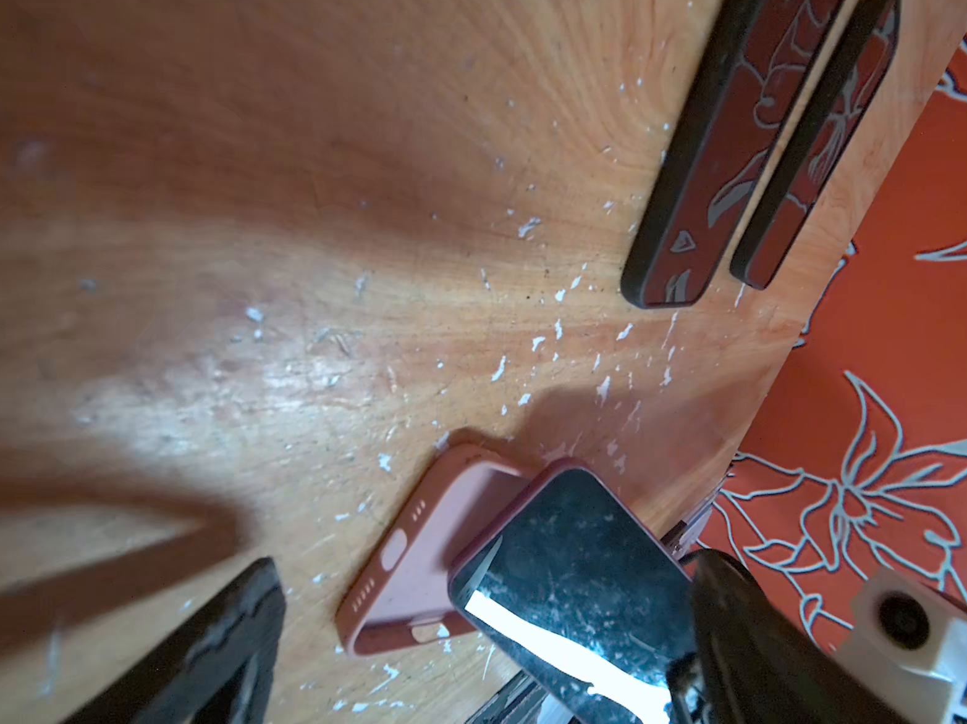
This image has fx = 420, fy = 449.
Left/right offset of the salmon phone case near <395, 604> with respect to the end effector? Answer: Left 3.0 centimeters.
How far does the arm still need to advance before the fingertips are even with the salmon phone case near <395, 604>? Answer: 3.5 centimeters.
